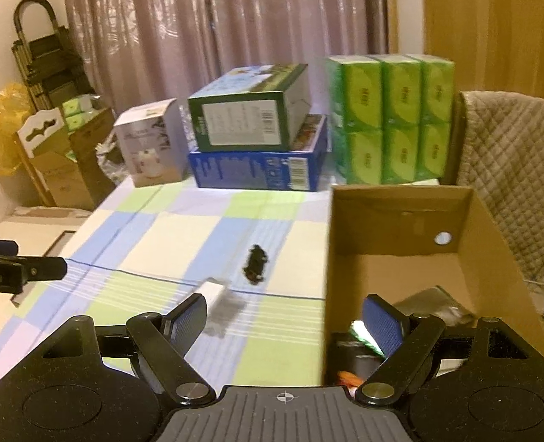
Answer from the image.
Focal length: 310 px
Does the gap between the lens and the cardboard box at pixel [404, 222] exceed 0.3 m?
yep
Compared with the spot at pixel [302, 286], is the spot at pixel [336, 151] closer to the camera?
nope
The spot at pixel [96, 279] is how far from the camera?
0.529 m
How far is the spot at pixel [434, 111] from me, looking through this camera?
0.550 m
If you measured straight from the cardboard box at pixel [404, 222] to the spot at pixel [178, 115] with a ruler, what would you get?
0.596 m
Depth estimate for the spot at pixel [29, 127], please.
1.235 m
